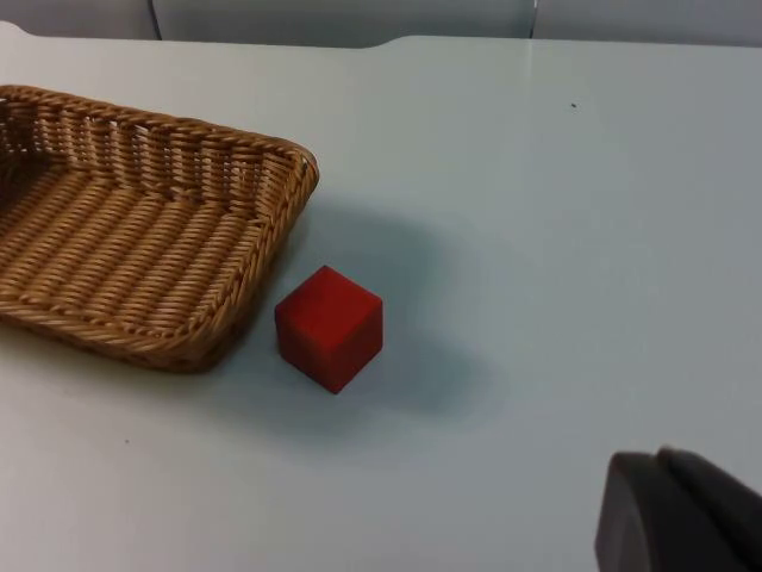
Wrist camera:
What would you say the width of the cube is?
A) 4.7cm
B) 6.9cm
B)
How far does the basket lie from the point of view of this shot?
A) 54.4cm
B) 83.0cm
A)
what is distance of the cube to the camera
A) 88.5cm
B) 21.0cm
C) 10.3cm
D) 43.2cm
D)
